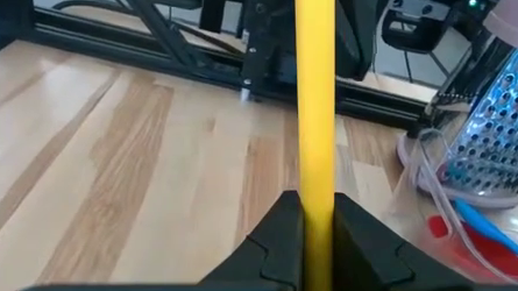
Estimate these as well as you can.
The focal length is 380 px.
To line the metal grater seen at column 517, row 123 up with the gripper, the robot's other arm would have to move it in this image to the left.
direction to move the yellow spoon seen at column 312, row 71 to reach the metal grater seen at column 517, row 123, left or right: right
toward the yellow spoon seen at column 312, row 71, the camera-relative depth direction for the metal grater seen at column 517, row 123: closer
